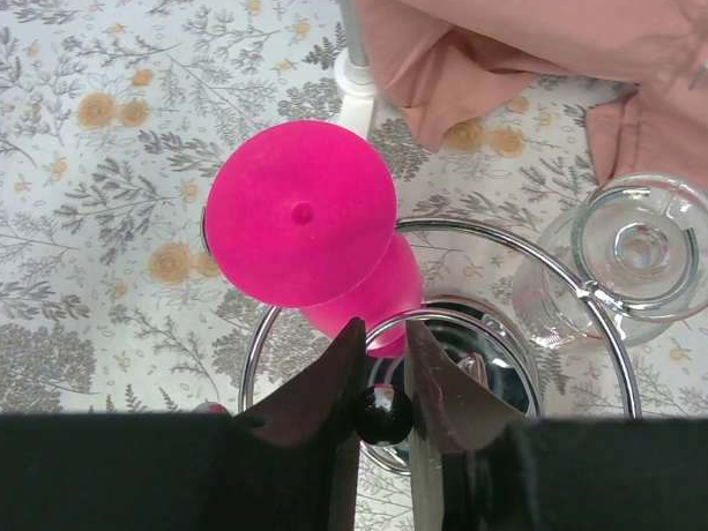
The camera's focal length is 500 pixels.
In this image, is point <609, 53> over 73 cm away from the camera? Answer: No.
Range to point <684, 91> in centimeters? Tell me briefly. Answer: 34.3 cm or so.
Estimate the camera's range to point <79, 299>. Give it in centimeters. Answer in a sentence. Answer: Point <79, 299> sits about 46.6 cm away.
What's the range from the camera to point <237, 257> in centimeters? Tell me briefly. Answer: Looks like 19.2 cm.
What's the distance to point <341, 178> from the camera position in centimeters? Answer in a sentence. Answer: It's about 19.5 cm away.
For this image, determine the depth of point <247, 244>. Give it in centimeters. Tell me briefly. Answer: Close to 19.4 cm.
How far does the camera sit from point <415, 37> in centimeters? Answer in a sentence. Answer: I'd estimate 34.9 cm.
